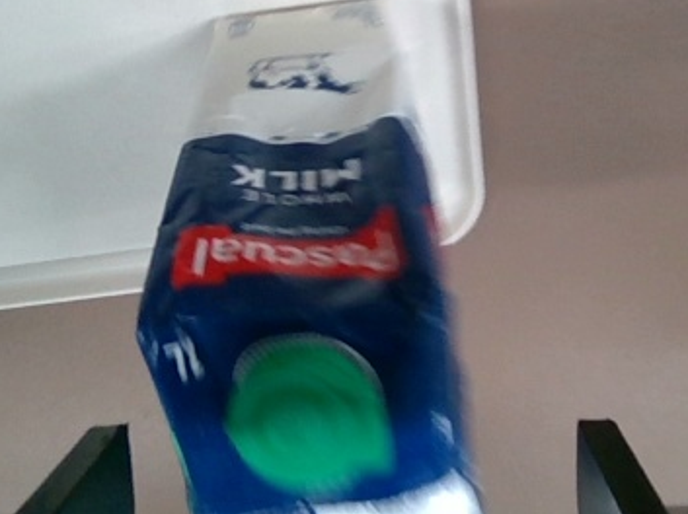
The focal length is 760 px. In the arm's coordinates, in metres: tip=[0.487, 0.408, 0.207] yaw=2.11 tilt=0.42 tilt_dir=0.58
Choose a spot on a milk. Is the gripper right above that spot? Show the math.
Milk: at (306, 341)
Spot straight below the gripper: (354, 433)
Offset right in the picture ≈ -0.010 m
Offset up in the picture ≈ 0.019 m
Picture right, in the arm's axes = (cos(yaw), sin(yaw)) = (cos(2.11), sin(2.11)) = (-0.513, 0.858)
Picture up, in the arm's axes = (-sin(yaw), cos(yaw)) = (-0.858, -0.513)
Move = offset right × picture right + offset up × picture up = -0.010 × (-0.513, 0.858) + 0.019 × (-0.858, -0.513) = (-0.011, -0.018) m
New position = tip + move = (0.487, 0.408) + (-0.011, -0.018) = (0.476, 0.390) m
Distance to move = √((-0.011)² + (-0.018)²) = 0.021 m
Lined up (within 0.02 m)? 0.021 ≥ 0.02, so no
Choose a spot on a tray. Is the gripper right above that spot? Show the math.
Tray: at (32, 117)
Spot straight below the gripper: (354, 433)
Offset right in the picture ≈ -0.156 m
Offset up in the picture ≈ -0.025 m, ignoring height (the point only appears above the landing spot because of the viewpoint)
Picture right, in the arm's axes = (cos(yaw), sin(yaw)) = (cos(2.11), sin(2.11)) = (-0.513, 0.858)
Picture up, in the arm's axes = (-sin(yaw), cos(yaw)) = (-0.858, -0.513)
Move = offset right × picture right + offset up × picture up = -0.156 × (-0.513, 0.858) + (-0.025) × (-0.858, -0.513) = (0.101, -0.121) m
New position = tip + move = (0.487, 0.408) + (0.101, -0.121) = (0.588, 0.287) m
Distance to move = √(0.101² + (-0.121)²) = 0.158 m
Lined up (within 0.02 m)? 0.158 ≥ 0.02, so no
